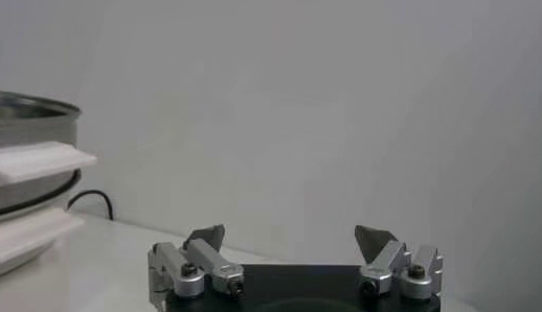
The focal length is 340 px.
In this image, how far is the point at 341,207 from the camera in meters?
0.543

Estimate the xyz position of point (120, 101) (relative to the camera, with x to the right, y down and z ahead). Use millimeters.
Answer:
(-264, -96, 601)

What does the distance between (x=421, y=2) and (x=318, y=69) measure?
168 millimetres

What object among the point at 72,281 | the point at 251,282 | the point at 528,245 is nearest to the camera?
the point at 251,282

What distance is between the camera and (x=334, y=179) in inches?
21.18

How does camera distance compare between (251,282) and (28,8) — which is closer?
(251,282)

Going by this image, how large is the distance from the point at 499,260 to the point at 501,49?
12.00 inches

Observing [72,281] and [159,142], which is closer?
[72,281]

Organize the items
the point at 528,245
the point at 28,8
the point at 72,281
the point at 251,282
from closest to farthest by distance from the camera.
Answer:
the point at 251,282, the point at 72,281, the point at 528,245, the point at 28,8

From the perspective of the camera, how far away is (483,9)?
456 mm

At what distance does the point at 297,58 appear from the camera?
0.521 meters

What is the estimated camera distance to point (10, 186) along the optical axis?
0.273 meters

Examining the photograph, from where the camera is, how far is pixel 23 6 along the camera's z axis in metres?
0.618

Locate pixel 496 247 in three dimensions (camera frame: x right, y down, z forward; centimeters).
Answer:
(33.5, 13.6, 50.3)

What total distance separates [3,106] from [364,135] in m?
0.486

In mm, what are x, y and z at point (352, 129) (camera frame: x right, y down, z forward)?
(123, -41, 520)

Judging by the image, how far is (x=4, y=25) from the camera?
63.2cm

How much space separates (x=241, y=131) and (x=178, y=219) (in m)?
0.197

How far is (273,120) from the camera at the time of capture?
0.545 metres

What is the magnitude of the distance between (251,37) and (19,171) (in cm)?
38.4

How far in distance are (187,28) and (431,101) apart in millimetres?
395

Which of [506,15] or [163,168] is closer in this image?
[506,15]

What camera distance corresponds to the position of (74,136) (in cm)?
34.7
